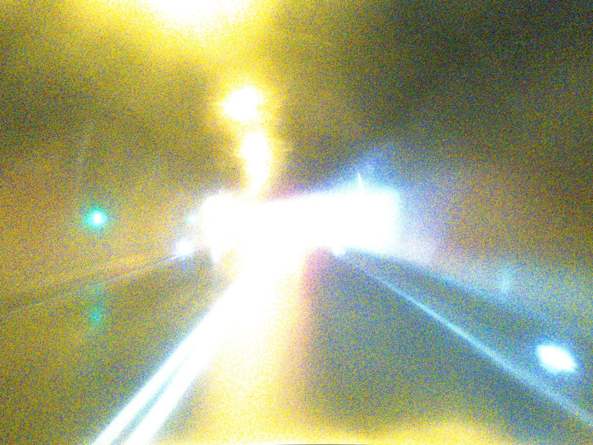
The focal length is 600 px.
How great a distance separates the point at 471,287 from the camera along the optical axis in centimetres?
1265

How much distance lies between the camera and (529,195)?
33.5ft

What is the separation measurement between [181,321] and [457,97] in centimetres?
818

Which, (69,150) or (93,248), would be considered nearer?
(69,150)

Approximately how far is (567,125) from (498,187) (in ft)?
10.9

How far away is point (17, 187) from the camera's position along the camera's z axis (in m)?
13.9

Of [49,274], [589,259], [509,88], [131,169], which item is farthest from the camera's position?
[131,169]

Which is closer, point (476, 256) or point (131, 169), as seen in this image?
point (476, 256)

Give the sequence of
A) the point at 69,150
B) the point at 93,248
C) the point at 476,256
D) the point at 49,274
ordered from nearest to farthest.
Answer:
the point at 476,256
the point at 49,274
the point at 69,150
the point at 93,248

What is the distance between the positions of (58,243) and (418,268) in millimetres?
10275

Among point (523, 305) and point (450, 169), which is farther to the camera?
point (450, 169)

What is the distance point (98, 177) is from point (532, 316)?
15098 mm

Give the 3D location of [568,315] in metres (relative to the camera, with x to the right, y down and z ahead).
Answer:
(3.83, 1.24, 8.30)

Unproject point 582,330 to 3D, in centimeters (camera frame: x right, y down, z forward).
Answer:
(375, 135, 771)

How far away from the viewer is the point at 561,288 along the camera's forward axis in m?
8.66

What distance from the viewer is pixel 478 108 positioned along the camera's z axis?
1229 centimetres

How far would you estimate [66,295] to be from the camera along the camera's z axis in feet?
40.5

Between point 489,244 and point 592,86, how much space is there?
509cm

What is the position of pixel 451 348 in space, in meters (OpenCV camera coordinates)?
(1.99, 1.54, 7.60)

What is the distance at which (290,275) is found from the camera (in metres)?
31.1

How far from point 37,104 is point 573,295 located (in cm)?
1202

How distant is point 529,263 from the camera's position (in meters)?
10.1

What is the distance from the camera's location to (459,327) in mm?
8697
